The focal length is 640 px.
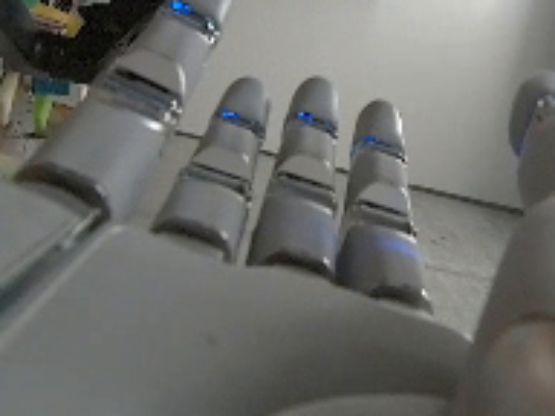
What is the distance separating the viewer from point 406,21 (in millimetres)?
2180

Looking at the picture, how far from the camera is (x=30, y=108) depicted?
1.232m

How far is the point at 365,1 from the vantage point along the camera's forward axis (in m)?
2.145

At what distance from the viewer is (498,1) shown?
2.173 meters

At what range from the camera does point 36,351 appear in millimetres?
64

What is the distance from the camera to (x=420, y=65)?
2243 millimetres
